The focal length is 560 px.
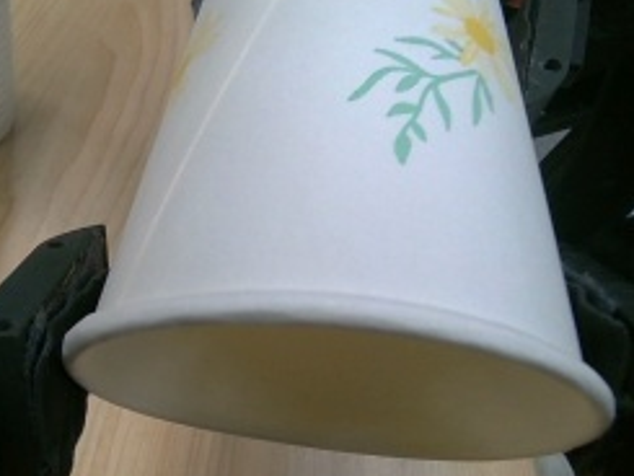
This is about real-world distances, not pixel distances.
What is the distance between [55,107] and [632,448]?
0.288 m

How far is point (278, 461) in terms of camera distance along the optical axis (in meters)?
0.214

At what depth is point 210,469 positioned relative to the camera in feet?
0.661

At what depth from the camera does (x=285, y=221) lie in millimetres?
53

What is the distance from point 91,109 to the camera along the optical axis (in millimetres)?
290

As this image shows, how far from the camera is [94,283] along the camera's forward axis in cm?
8.3

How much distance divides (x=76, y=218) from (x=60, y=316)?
0.189m

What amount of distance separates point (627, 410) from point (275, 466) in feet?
0.537

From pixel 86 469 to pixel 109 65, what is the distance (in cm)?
22.9

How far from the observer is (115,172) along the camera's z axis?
10.61 inches

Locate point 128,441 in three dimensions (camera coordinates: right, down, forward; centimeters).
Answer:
(-6.9, 7.4, 19.5)

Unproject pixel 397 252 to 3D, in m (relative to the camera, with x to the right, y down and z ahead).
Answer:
(0.007, 0.001, 0.053)

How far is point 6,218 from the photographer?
230 millimetres

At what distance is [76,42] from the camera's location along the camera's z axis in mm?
318

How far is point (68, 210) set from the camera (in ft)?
0.810

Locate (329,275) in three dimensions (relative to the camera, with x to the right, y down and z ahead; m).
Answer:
(0.001, 0.003, 0.050)

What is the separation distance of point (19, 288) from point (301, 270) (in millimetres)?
45

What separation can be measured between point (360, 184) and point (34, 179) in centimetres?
23.8
